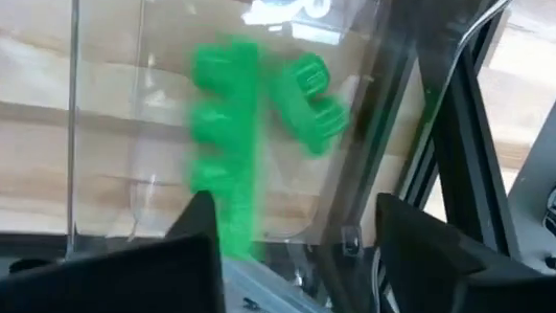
Looking through the camera, the green block located at [309, 101] is about 0.246 m away.
The estimated distance from the green block located at [309, 101] to the blurred green bar located at [227, 158] is 0.074 m.
Looking through the camera, the spot at pixel [133, 133] is about 0.240 m away.
Given the blurred green bar located at [227, 158] and the spot at pixel [461, 77], the farther one from the lens is the blurred green bar located at [227, 158].
The camera's distance to the spot at pixel [449, 56] comes out to 0.171 m.
The spot at pixel [277, 136] lies at roughly 0.257 m from the camera.
The image puts the spot at pixel [160, 226] at a depth of 0.273 m.
